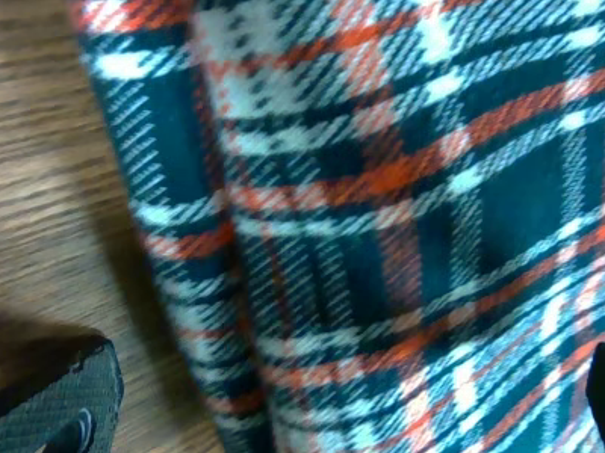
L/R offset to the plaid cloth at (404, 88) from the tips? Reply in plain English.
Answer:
Laterally, the plaid cloth lies away from the gripper tips by 0.6 cm right.
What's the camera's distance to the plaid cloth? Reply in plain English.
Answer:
From the lens, the plaid cloth is about 6.7 cm away.
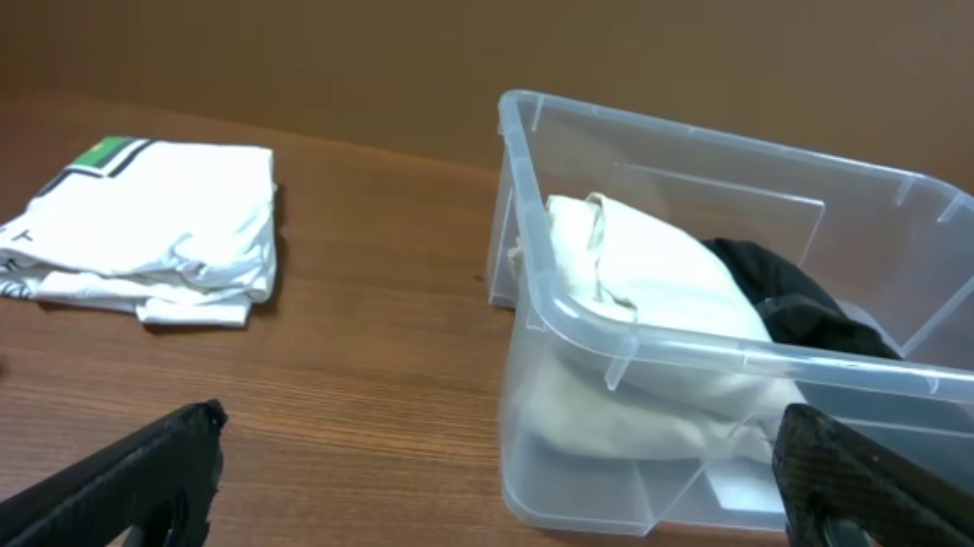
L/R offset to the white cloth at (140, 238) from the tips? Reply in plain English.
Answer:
Laterally, the white cloth at (140, 238) lies away from the gripper tips by 22.2 cm left.
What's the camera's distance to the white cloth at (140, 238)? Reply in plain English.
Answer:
From the lens, the white cloth at (140, 238) is about 34.9 cm away.
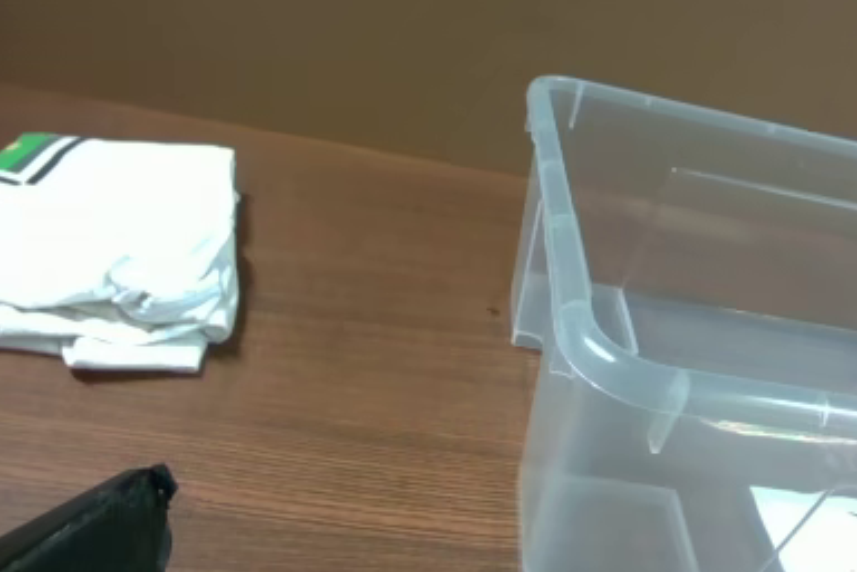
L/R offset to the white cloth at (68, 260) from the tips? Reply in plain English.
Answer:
Laterally, the white cloth lies away from the gripper tips by 22.2 cm left.
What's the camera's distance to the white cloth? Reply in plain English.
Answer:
From the lens, the white cloth is about 34.9 cm away.
